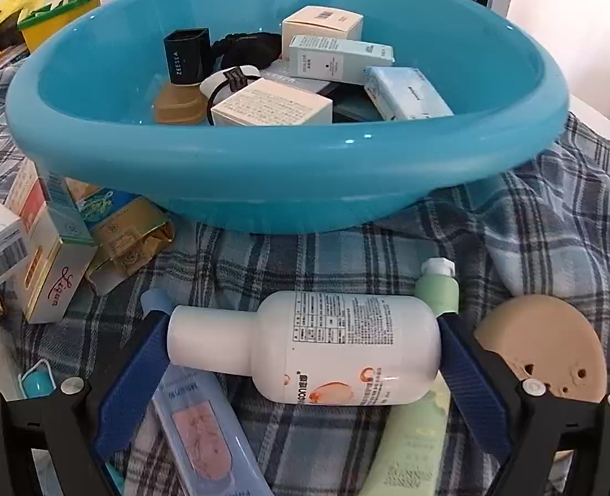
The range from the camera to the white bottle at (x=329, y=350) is 96 mm.
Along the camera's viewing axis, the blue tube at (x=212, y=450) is 110 mm out.
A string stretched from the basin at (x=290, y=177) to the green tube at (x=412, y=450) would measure 110 mm.
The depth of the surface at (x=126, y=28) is 213 mm.
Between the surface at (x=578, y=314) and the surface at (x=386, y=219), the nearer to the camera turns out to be the surface at (x=578, y=314).
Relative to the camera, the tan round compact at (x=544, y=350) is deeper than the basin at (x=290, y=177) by 45 mm.
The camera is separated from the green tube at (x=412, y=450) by 110 mm.
